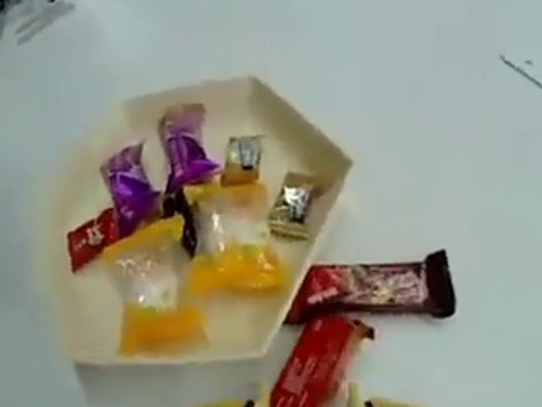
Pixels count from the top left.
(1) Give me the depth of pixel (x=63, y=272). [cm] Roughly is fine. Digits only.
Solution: 20
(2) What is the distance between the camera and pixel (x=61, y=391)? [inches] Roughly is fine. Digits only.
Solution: 7
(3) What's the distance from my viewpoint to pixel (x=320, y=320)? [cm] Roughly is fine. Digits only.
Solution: 16
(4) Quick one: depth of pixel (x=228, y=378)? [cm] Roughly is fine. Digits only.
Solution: 16
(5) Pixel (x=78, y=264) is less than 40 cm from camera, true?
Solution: Yes.
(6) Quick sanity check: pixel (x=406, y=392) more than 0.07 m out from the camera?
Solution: Yes.
